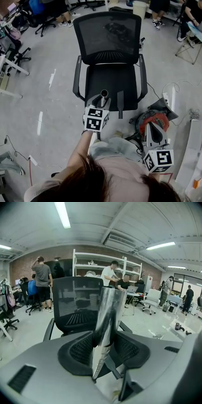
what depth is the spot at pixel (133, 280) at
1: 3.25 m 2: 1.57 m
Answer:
1: 3.25 m
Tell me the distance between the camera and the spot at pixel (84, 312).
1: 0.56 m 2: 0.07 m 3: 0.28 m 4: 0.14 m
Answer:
1: 0.56 m
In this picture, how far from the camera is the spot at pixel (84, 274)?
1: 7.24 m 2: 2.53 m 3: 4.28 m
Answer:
2: 2.53 m
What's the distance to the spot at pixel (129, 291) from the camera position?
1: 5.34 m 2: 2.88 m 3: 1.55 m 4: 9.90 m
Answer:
3: 1.55 m
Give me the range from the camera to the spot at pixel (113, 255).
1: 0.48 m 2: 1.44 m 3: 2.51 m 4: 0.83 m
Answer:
3: 2.51 m
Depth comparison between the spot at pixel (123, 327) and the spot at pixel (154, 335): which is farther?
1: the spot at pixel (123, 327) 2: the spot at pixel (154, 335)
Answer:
2: the spot at pixel (154, 335)
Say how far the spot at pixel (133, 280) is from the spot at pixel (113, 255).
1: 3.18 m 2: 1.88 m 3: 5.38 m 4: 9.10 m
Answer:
2: 1.88 m
